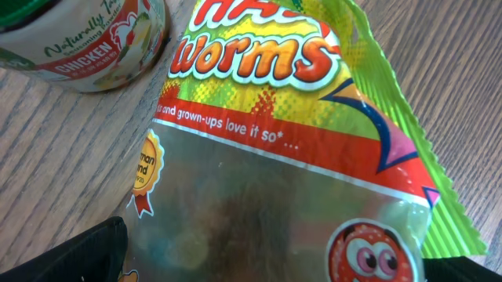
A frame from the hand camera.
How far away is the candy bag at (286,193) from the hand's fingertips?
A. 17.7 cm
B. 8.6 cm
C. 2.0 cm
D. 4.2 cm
D
